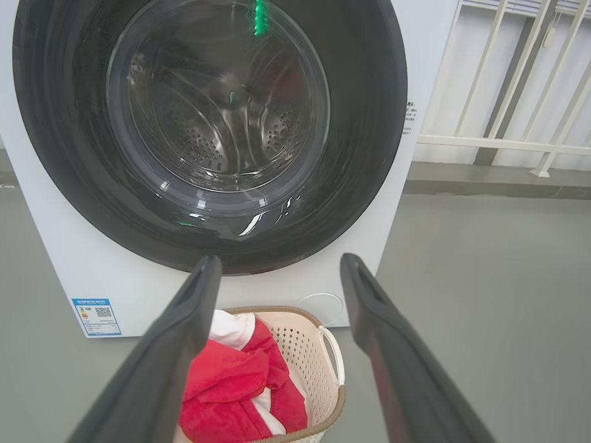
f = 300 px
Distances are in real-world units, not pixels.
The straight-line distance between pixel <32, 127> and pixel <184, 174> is 21.0 cm.
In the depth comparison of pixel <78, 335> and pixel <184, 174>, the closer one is pixel <184, 174>.
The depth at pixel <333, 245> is 57.6 cm.
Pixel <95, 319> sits 57.6 cm from the camera.
